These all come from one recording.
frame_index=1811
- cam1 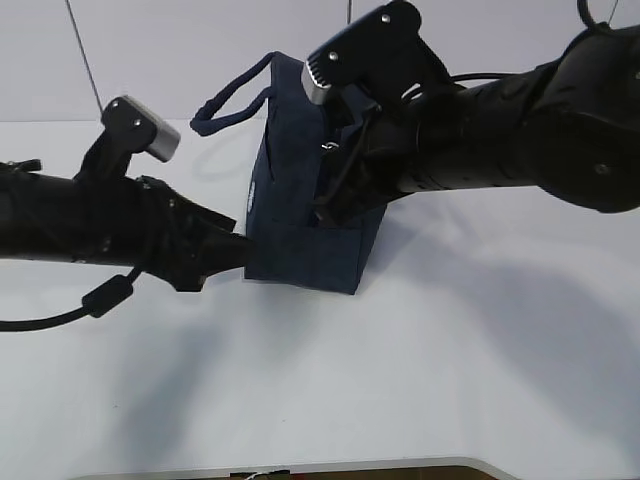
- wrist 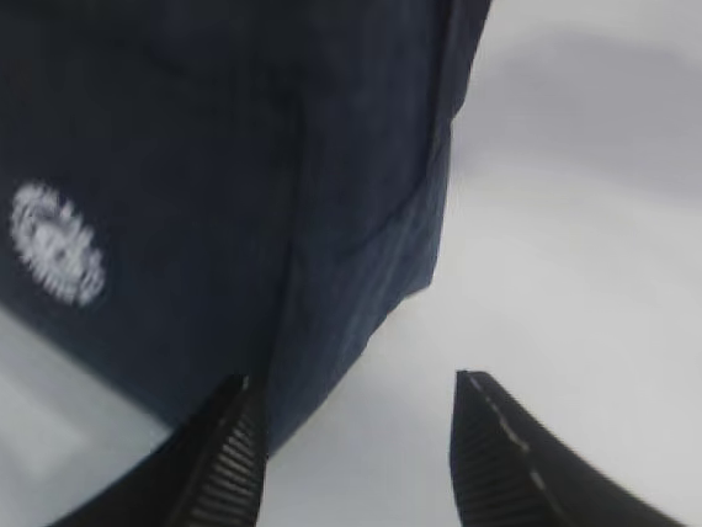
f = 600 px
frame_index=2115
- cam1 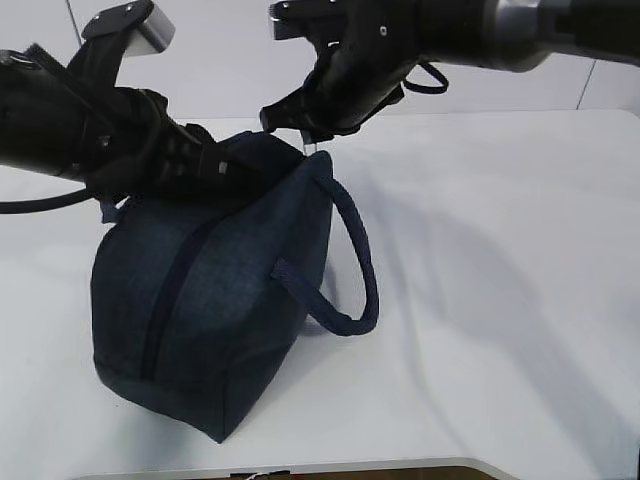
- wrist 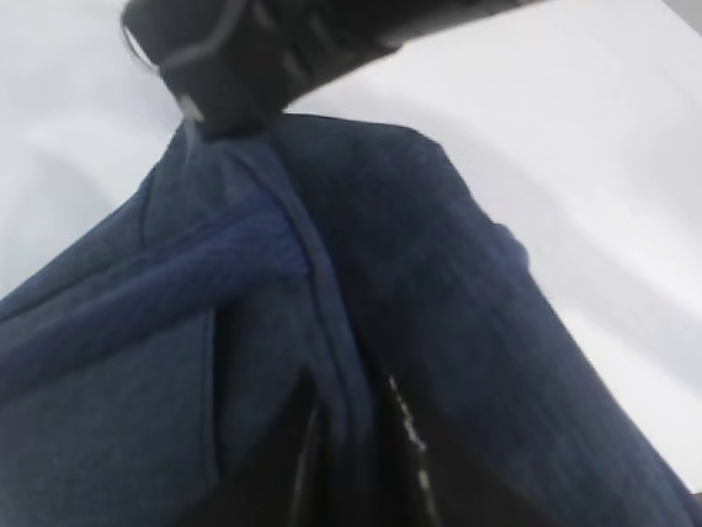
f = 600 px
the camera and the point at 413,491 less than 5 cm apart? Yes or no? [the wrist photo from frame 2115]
no
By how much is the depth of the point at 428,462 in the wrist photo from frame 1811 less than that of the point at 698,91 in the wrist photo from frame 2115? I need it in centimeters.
29.8
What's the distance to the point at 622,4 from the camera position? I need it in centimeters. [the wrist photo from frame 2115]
55.4
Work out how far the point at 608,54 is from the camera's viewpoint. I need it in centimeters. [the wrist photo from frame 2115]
51.1
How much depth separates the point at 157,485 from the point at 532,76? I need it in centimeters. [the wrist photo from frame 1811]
27.4
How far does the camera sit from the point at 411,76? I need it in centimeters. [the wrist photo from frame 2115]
42.7
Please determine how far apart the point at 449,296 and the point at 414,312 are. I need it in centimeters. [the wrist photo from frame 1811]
1.9
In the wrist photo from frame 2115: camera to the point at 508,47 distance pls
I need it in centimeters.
47.4
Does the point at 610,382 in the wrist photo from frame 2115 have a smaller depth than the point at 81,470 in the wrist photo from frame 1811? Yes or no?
no
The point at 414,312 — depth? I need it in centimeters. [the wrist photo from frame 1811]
26.0
